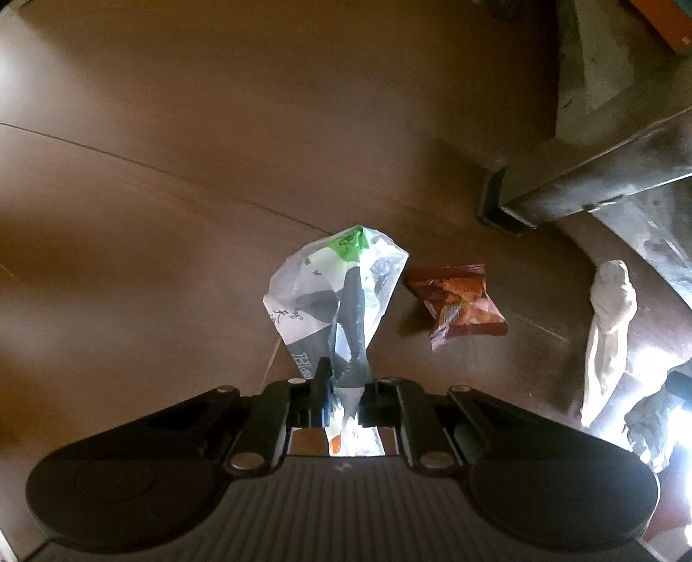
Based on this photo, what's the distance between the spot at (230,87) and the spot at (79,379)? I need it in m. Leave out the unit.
0.30

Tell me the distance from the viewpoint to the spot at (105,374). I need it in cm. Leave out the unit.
22

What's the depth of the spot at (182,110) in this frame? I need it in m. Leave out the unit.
0.23

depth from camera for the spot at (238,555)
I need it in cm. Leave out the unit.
4

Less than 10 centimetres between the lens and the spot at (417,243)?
nope

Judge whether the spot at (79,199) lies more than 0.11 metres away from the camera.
yep

